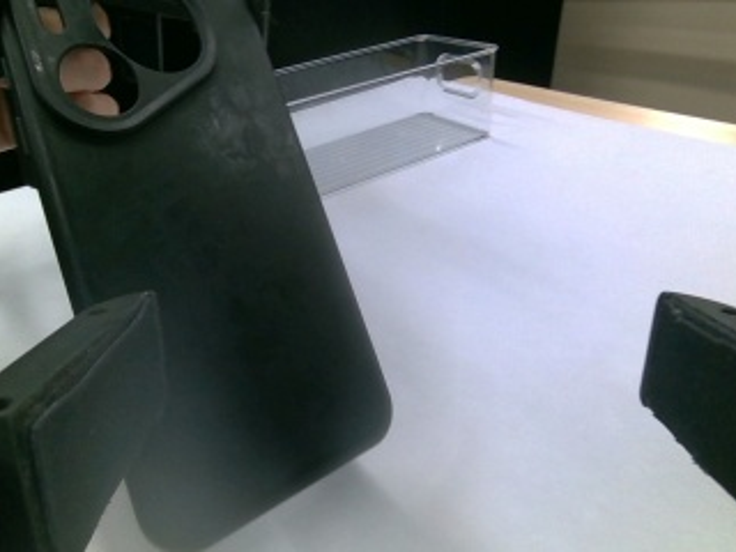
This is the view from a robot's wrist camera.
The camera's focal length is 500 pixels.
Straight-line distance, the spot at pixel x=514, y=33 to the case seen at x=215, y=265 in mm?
1325
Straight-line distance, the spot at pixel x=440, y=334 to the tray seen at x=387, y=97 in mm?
199
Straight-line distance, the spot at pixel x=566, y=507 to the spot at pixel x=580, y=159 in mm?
282
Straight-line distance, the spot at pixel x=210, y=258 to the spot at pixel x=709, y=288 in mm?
236
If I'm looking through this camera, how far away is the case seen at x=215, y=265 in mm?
129
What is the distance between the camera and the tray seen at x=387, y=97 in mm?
359
